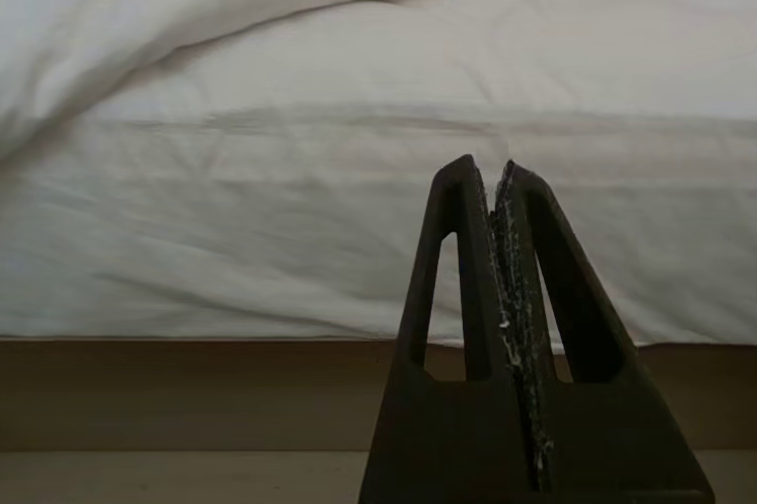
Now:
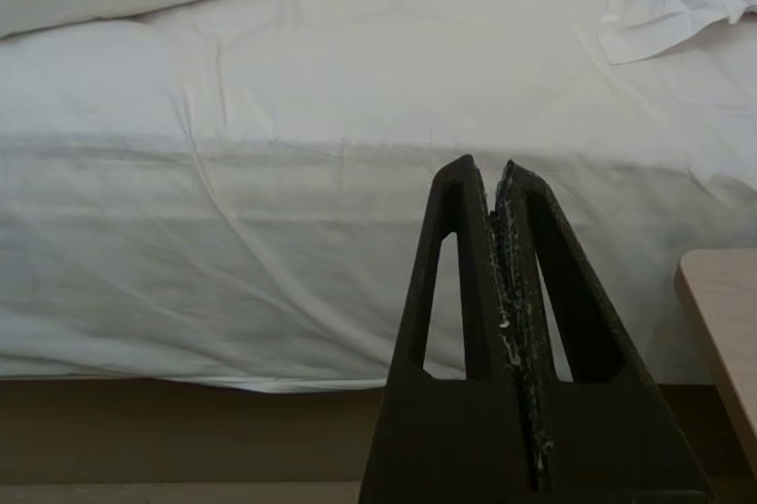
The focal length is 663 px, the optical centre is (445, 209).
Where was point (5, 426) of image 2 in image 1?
[206, 393]
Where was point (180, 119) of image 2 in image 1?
[481, 90]
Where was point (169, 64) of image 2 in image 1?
[451, 40]
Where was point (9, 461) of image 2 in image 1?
[199, 429]
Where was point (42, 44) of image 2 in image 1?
[325, 21]
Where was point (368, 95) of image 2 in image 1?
[650, 70]
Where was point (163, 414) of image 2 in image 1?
[362, 382]
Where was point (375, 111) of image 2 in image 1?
[662, 84]
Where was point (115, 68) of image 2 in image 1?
[402, 43]
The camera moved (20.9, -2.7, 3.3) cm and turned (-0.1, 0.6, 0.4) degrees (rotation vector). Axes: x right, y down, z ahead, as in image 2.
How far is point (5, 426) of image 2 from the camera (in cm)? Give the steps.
Same point in image 1: (206, 393)
Lens distortion: small
Corrected for the turn = (206, 393) rotated by (0.1, -0.6, -0.4) degrees = (200, 394)
Parallax in x = 200 - 5 = 195 px
Pixels from centre = 200 - 445 = -245 px
Depth = (focal length * move right - pixels from centre * move ahead) / parallax = (663 * 20.9 - (-245) * 3.3) / 195 = (13856.7 - (-808.5)) / 195 = 14665.2 / 195 = 75.2 cm
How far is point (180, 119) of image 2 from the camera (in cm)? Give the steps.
Same point in image 1: (481, 90)
Lens distortion: small
Corrected for the turn = (481, 90) rotated by (0.1, -0.6, -0.4) degrees = (473, 89)
Parallax in x = 473 - 180 = 293 px
Pixels from centre = 473 - 445 = 28 px
Depth = (focal length * move right - pixels from centre * move ahead) / parallax = (663 * 20.9 - 28 * 3.3) / 293 = (13856.7 - 92.4) / 293 = 13764.3 / 293 = 47.0 cm
